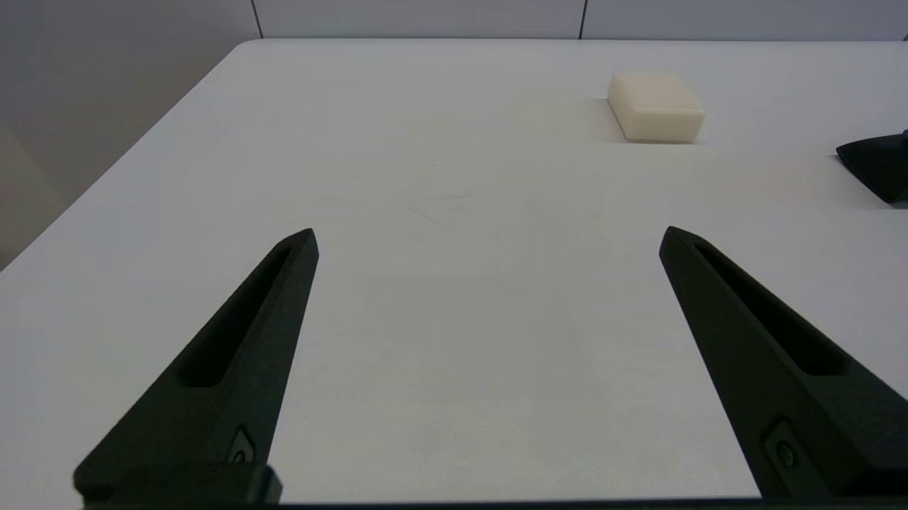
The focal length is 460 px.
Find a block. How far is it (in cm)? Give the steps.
Pixel: (657, 108)
Endpoints: (611, 105), (702, 108)
Size in the image = √((702 − 611)² + (108 − 105)²) = 91 px
Physical size ≈ 7.4 cm
Distance from the camera = focal length × physical size ÷ size in the image = 460 × 7.4 ÷ 91 = 37.4 cm
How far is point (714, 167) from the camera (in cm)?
35.8
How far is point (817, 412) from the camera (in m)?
0.07
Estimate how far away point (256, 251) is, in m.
0.29
